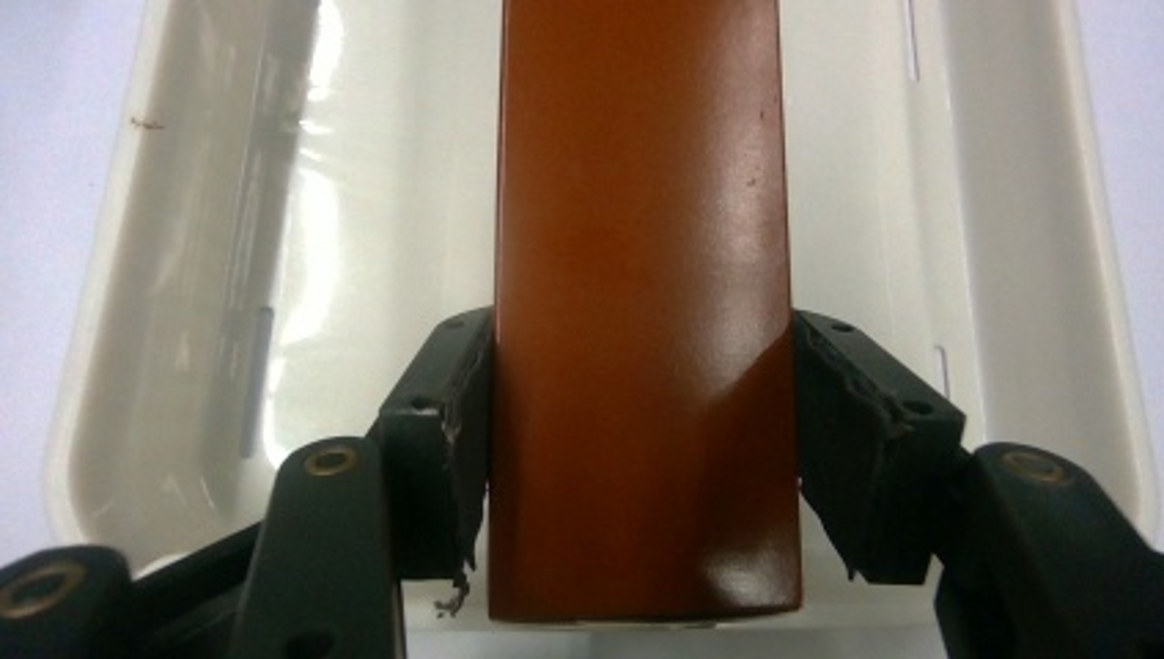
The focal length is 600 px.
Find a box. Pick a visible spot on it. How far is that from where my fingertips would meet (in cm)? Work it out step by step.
Where the fingertips would meet: pixel (628, 363), depth ≈ 11.2 cm
Box: pixel (641, 275), depth ≈ 8.3 cm
Forward = object depth − fingertip depth = 8.3 − 11.2 = -2.9 cm
Right of the fingertips ≈ -0.1 cm
Down from the fingertips ≈ -1.4 cm
Straight-line distance = √(forward² + right² + down²) = √((-2.9)² + (-0.1)² + (-1.4)²) = 3.2 cm
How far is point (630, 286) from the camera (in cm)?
8.2
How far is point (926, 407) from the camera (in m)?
0.07
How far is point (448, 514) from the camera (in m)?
0.07
